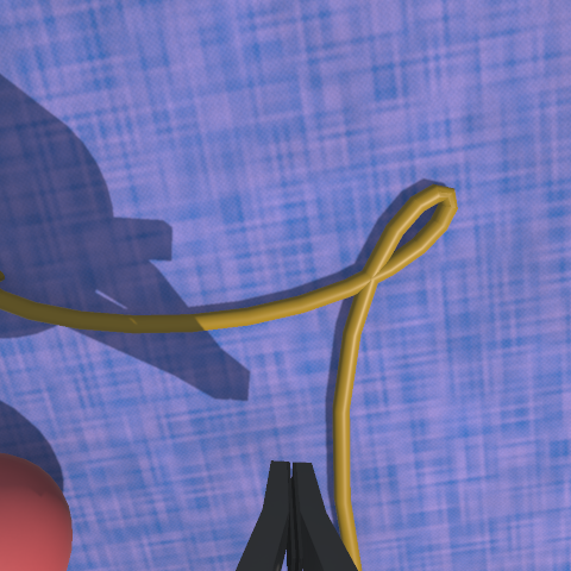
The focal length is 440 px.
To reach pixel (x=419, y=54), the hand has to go right.
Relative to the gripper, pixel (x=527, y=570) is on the right.
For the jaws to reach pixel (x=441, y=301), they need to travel 57 mm right, 49 mm up and 34 mm forward.
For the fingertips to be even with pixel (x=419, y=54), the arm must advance 31 mm.
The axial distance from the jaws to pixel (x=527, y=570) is 39 mm.
